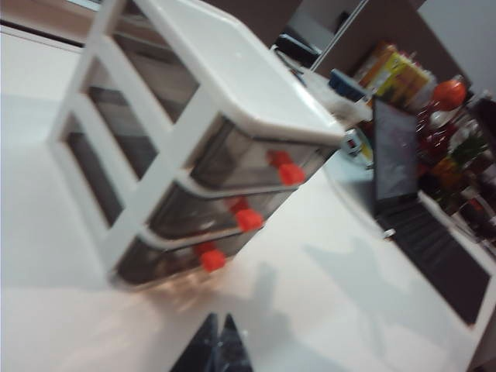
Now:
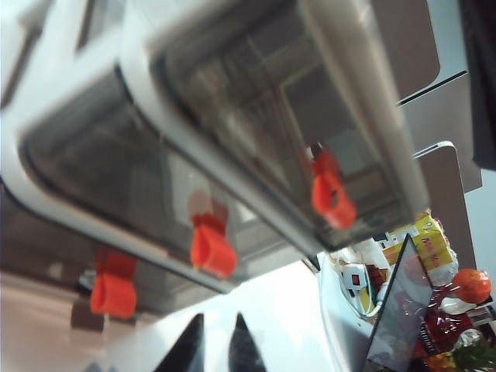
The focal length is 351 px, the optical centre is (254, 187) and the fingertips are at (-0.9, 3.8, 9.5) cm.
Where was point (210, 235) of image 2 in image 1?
[244, 211]
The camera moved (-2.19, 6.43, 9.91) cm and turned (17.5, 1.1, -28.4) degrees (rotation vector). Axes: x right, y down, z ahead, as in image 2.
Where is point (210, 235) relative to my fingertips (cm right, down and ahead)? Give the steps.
Same point in image 1: (244, 211)
Lens distortion: small
With the camera's turn undone = (244, 211) rotated by (-17.5, -1.1, 28.4) degrees = (198, 310)
Parallax in y = 310 - 235 = 75 px
Pixels from centre = 310 - 187 = 123 px
Depth = (focal length × move down - pixels from centre × move ahead) / parallax = (351 × 6.43 - 123 × 9.91) / 75 = (2256.93 - 1218.93) / 75 = 1038 / 75 = 13.8 cm
Right of the camera = (x - centre x) × depth / focal length = (210 - 254) × 13.8 / 351 = -1.7 cm
Down from the camera = (y - centre y) × depth / focal length = (235 - 187) × 13.8 / 351 = 1.9 cm
From the fingertips = (right, down, depth) - fingertips = (-1.7, 1.9, 13.8) - (-0.9, 3.8, 9.5) = (-0.8, -1.9, 4.3) cm
Would closing now pinch that exact spot? no
